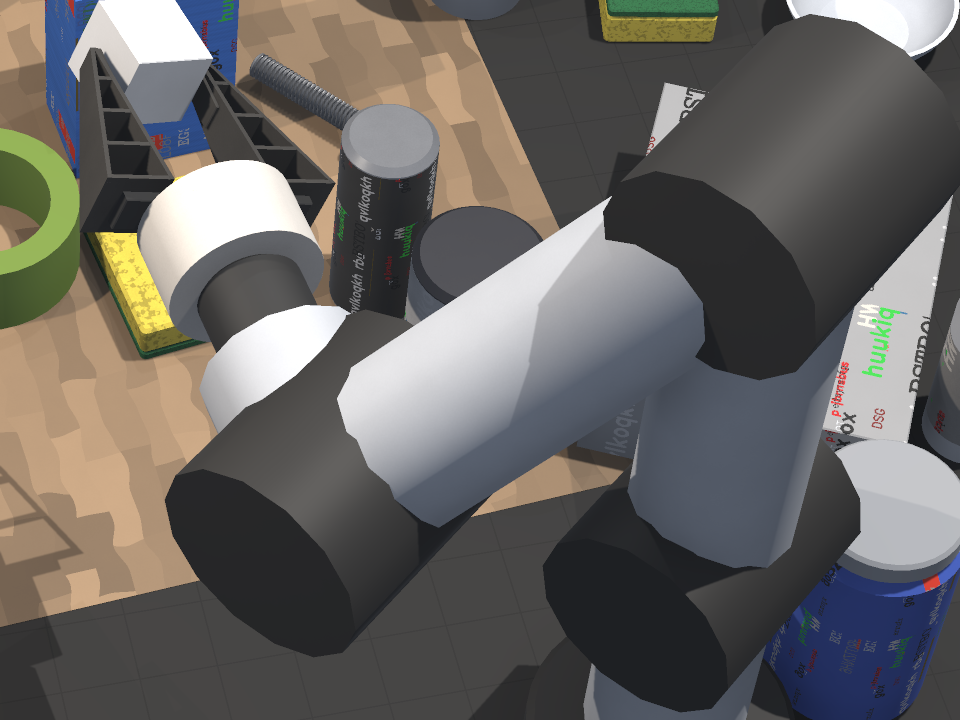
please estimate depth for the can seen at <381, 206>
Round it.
approx. 1.9 meters
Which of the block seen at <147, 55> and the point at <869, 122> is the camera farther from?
the block seen at <147, 55>
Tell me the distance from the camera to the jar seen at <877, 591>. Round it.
approx. 1.8 meters
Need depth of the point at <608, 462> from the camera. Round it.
approx. 2.0 meters
